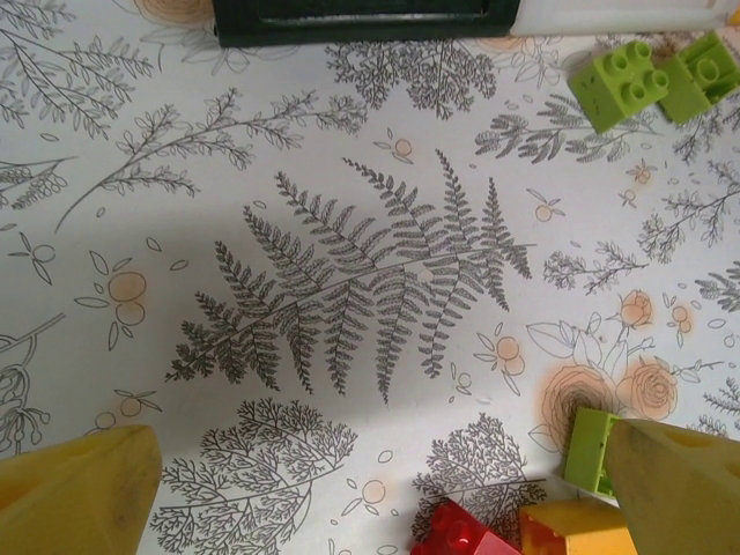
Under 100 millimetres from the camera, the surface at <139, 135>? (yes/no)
no

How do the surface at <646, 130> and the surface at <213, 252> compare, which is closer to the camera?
the surface at <213, 252>

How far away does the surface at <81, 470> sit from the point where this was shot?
~72 millimetres

